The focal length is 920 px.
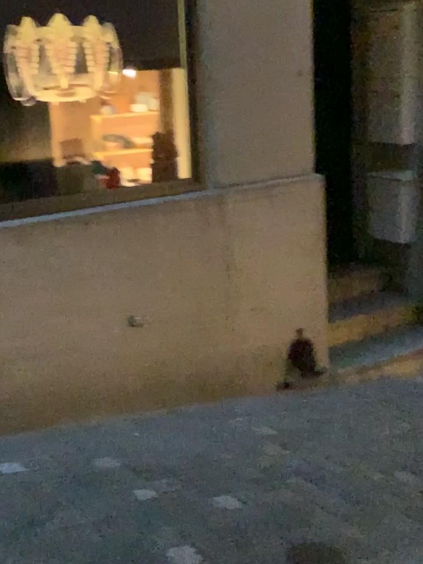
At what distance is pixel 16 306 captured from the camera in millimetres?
3633

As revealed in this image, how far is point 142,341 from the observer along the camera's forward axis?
4.00m

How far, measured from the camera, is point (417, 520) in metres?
3.23

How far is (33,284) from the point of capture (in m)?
3.66

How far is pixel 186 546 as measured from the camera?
2935mm

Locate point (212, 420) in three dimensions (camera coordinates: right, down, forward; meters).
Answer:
(0.00, 0.60, 4.06)

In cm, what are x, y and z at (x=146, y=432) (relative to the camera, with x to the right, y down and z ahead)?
(-27, 62, 387)

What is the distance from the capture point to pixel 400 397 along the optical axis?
14.8ft

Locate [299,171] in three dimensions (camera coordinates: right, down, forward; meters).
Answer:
(0.41, -0.52, 4.31)

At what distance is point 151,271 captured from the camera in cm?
396

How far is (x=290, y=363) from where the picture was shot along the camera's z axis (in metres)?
4.49

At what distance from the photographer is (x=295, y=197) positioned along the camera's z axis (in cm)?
433
